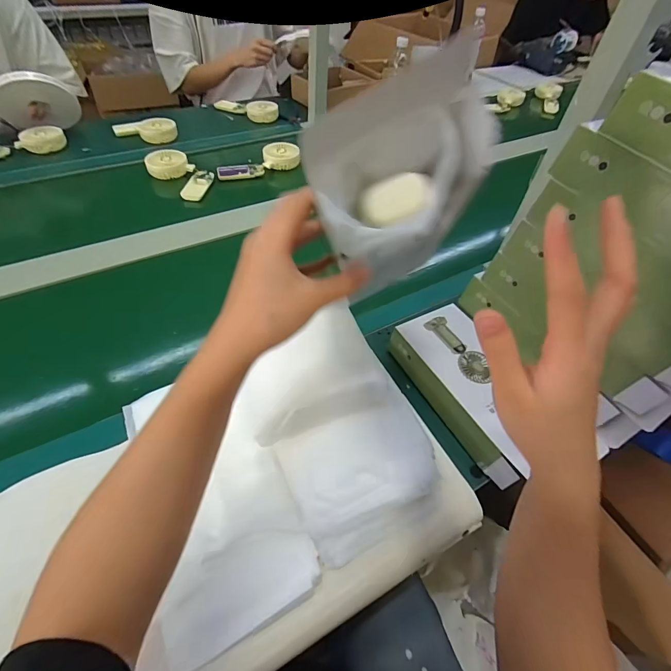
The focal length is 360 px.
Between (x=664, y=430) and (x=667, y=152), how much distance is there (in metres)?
0.510

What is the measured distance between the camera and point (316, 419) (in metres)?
0.392

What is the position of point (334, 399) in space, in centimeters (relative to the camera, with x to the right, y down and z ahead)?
(-0.1, 7.0, 39.8)

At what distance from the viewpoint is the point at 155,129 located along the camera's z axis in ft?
2.940

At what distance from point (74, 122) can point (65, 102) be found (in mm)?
49

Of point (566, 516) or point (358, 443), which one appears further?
point (358, 443)

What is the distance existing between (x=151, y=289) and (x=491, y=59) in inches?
65.22

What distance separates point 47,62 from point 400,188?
1.335 metres

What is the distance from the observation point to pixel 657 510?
674 millimetres

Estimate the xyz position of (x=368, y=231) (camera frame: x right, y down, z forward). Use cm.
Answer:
(2.1, -6.5, 22.8)

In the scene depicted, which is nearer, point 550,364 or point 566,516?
point 550,364

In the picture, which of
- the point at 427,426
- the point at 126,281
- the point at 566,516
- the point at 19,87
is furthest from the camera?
the point at 126,281

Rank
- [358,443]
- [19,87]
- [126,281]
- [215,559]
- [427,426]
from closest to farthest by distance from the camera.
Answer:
[215,559] → [358,443] → [427,426] → [19,87] → [126,281]

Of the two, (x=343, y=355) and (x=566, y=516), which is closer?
(x=566, y=516)

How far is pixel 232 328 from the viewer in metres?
0.238

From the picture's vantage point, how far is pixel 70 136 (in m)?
0.881

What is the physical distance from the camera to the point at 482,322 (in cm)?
20.7

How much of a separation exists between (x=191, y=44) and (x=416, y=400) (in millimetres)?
1334

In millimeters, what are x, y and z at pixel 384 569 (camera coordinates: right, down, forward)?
(49, 236, 367)

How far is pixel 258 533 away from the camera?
34.4 cm

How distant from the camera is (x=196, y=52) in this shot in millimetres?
1174

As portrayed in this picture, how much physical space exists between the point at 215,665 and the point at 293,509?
0.134 m

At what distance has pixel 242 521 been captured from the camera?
34.5 centimetres
